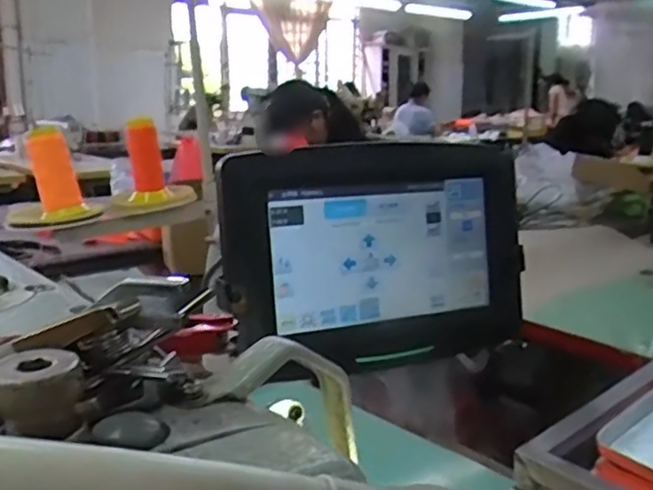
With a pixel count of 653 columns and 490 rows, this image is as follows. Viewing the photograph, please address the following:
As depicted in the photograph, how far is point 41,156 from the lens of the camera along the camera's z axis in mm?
841

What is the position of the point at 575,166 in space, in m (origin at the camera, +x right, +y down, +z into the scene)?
(0.809, -0.255, 2.210)

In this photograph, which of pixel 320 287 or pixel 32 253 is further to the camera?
pixel 32 253

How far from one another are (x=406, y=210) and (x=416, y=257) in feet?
0.10

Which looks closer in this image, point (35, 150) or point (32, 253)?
point (35, 150)

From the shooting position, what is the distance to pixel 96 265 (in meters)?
1.52

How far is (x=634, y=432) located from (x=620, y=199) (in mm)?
1579

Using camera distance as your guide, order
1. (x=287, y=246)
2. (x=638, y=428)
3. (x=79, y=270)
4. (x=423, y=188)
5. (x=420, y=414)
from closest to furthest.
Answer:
(x=287, y=246), (x=423, y=188), (x=638, y=428), (x=420, y=414), (x=79, y=270)

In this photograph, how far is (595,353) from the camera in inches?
45.59

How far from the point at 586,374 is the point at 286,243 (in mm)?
912

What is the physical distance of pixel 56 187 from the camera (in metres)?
0.85

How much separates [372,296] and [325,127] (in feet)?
5.50

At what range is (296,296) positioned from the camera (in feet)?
1.32

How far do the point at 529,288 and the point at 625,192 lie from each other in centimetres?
42.3

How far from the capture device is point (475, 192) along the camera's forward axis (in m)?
0.45

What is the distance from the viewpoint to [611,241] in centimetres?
177.8

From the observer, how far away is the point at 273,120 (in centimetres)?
224.6

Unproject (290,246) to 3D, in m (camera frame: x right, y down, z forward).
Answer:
(-0.021, 0.001, 0.399)

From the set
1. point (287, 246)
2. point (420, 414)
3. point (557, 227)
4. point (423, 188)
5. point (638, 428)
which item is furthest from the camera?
point (557, 227)

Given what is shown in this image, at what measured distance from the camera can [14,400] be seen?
121mm

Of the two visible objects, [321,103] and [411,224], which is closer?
[411,224]

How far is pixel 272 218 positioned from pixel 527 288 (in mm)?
1972

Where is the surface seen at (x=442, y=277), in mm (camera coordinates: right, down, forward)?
(75, 21, 440)
